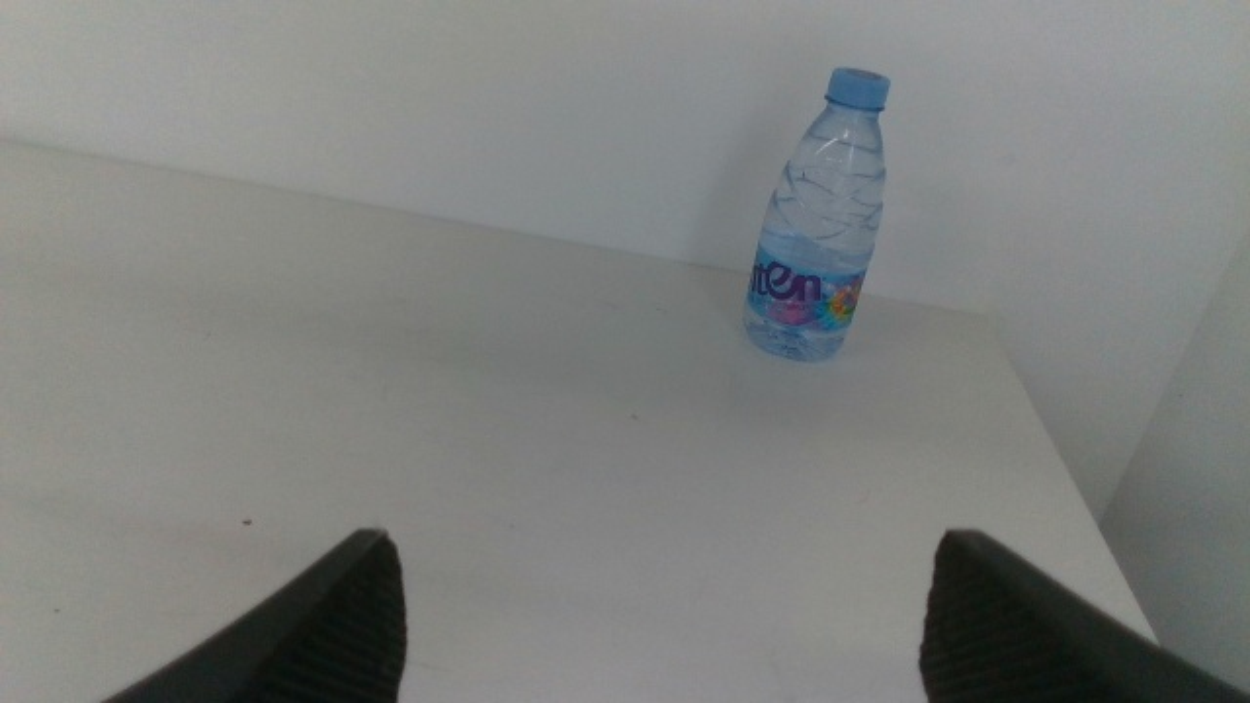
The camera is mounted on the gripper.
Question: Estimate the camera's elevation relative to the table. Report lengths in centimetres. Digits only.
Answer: 25.2

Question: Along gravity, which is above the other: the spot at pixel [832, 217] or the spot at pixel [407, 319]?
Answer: spot at pixel [832, 217]

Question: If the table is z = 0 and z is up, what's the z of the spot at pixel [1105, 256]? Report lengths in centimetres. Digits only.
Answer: 6.1

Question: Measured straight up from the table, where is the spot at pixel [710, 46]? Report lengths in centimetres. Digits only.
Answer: 15.3

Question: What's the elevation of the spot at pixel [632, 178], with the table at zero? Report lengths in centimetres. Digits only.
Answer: 5.6

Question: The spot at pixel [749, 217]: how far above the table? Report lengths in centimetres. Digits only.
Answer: 4.2

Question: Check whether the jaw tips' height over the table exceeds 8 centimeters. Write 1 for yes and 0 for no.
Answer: 1.

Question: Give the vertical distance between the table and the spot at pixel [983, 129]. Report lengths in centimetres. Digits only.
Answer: 13.1

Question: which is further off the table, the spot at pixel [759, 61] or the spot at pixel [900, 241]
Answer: spot at pixel [759, 61]

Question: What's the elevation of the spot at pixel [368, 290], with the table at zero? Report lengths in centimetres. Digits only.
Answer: 0.0

